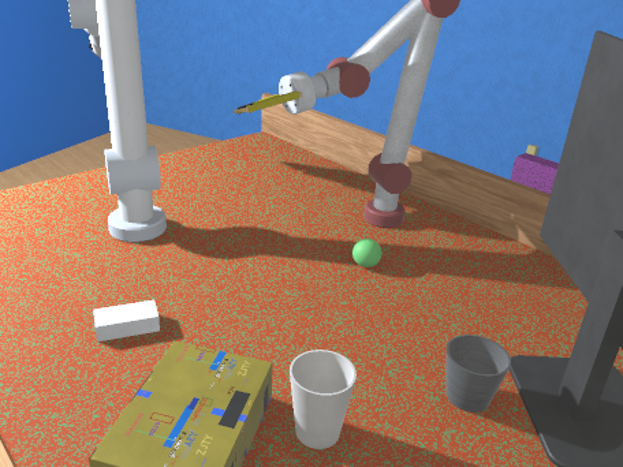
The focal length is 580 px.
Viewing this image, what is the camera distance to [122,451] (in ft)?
2.16

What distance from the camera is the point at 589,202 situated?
86.8 centimetres

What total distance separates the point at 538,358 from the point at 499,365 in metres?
0.13

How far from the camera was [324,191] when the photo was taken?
1.50m

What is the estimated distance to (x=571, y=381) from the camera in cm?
83.8

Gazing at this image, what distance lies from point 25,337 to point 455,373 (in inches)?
26.31

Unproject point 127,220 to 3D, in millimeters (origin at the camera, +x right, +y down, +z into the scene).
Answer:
(-388, -27, 1212)

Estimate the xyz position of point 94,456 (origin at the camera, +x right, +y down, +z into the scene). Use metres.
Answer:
(-0.245, 0.253, 0.649)

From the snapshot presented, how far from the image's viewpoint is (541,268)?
1.22 meters

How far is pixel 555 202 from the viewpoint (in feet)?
3.22

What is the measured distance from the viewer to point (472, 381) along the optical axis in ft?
2.64

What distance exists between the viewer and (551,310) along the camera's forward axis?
1.08 meters

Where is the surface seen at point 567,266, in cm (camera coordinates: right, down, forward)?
(39.6, 5.2, 92.6)

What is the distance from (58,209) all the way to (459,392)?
975mm

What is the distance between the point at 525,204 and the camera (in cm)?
127.7

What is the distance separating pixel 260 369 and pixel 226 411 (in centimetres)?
8.9
